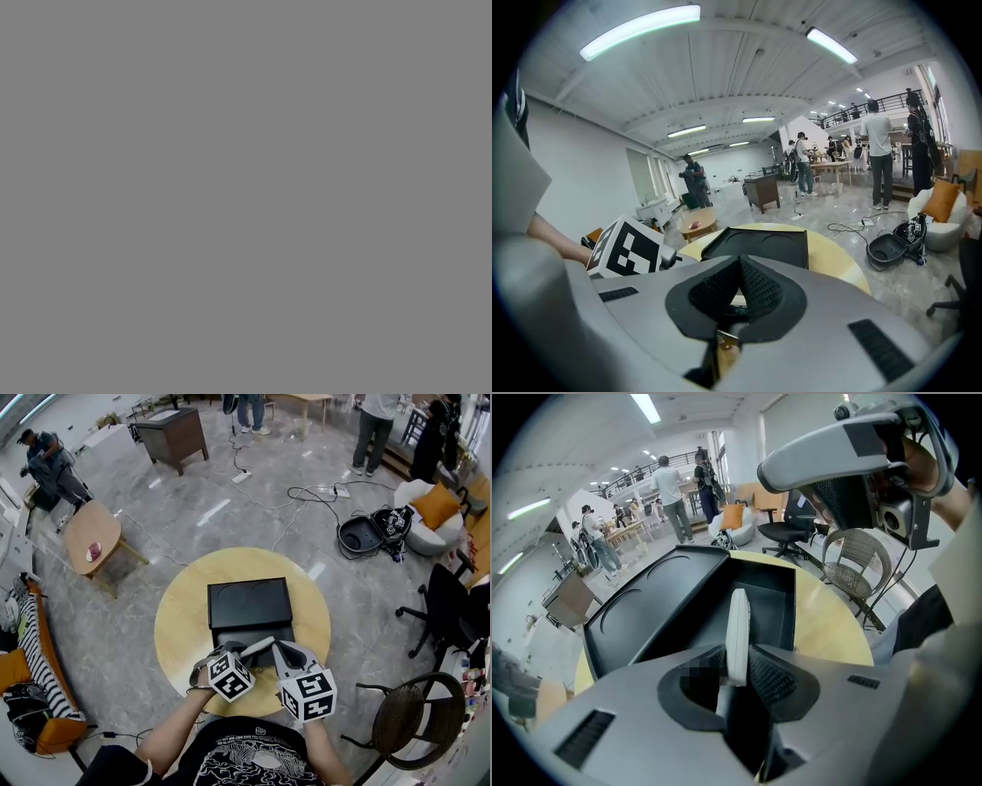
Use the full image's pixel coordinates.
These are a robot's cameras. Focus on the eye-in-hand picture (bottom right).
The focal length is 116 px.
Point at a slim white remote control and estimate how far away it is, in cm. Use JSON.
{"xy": [737, 628], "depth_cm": 10.3}
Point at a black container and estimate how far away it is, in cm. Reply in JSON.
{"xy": [761, 595], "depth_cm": 21.1}
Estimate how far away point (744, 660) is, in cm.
9.4
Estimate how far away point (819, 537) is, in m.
1.469
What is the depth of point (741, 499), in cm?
252.6
